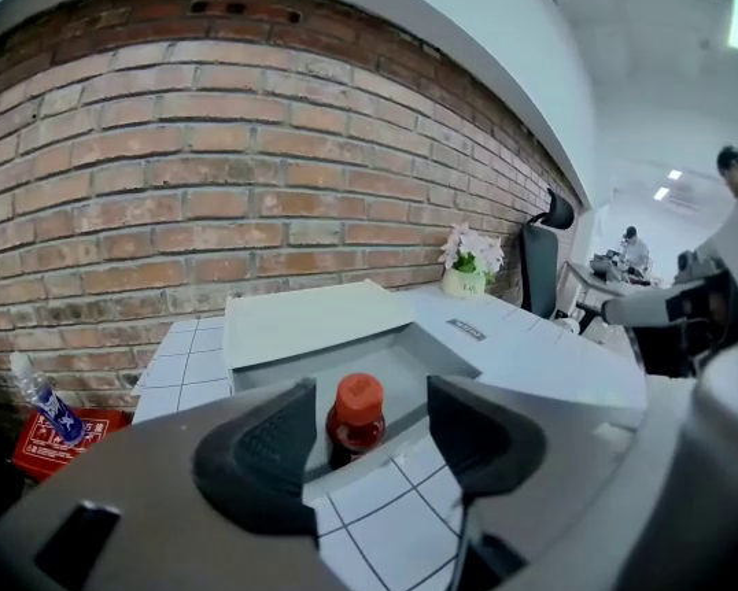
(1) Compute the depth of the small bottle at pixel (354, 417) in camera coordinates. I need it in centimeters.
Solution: It's roughly 12.0 centimeters from the lens.
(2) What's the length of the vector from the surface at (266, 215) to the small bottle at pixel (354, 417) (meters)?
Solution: approx 0.363 meters
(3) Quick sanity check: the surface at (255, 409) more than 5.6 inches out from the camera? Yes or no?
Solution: no
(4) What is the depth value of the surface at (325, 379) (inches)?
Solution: 10.0 inches, roughly.
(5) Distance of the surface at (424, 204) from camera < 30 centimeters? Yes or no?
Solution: no
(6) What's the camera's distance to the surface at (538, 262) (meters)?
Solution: The surface at (538, 262) sits about 0.792 meters away.
